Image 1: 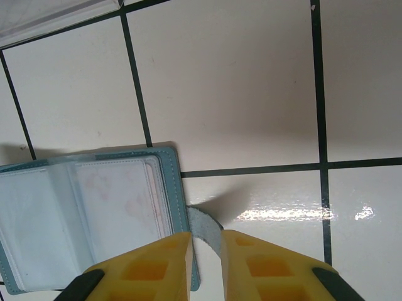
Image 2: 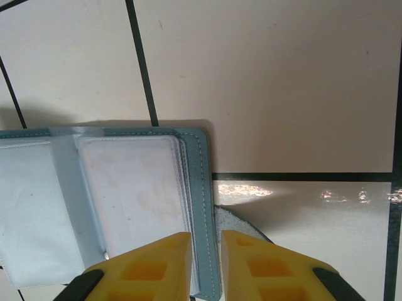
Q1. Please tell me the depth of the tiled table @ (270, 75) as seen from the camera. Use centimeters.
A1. about 9.6 cm

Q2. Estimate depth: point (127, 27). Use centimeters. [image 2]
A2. about 11.1 cm

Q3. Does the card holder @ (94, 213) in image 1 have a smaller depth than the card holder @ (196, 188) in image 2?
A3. no

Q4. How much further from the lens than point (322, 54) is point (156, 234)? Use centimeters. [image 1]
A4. about 4.5 cm

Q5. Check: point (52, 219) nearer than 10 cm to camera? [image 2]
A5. no

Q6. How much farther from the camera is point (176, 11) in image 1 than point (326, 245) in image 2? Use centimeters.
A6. 2.1 cm

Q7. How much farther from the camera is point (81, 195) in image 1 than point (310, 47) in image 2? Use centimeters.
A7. 8.3 cm

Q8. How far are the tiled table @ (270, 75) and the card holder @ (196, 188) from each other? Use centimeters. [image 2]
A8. about 6.2 cm

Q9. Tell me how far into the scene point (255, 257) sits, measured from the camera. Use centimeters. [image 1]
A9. about 6.9 cm

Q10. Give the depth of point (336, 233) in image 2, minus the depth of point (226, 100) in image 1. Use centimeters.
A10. -3.0 cm

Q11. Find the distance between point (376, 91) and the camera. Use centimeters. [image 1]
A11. about 11.6 cm

